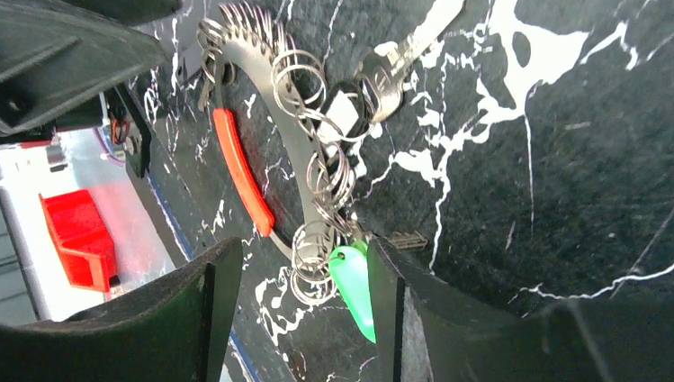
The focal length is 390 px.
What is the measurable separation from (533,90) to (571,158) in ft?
0.069

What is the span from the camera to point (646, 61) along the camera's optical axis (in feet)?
0.294

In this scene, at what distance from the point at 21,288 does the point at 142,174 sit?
2.150 m

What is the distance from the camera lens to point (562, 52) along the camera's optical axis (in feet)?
0.332

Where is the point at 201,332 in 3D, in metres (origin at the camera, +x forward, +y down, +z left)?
(0.093, 0.035, 0.033)

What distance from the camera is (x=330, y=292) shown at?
20.4 cm

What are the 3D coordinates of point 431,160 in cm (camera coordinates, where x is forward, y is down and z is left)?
(13.8, -1.0, -3.3)

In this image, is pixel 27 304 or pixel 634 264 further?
pixel 27 304

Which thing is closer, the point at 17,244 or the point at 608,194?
the point at 608,194

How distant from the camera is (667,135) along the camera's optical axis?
0.296 feet

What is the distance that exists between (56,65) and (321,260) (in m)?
0.152

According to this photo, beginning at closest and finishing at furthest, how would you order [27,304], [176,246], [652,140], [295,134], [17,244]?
[652,140]
[295,134]
[176,246]
[27,304]
[17,244]

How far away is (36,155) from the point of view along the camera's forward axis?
36.11 inches

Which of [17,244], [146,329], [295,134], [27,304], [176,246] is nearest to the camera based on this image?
[146,329]

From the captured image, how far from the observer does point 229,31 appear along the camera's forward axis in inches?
8.08

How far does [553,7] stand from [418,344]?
0.089 m

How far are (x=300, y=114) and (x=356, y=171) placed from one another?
1.50 inches

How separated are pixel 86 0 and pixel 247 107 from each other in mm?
98

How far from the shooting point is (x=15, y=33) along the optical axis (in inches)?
6.12

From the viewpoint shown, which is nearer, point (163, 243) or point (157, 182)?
point (157, 182)

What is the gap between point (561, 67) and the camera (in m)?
0.102

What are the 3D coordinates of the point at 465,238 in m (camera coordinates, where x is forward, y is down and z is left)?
(0.136, 0.016, -0.044)

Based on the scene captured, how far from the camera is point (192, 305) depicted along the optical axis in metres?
0.086
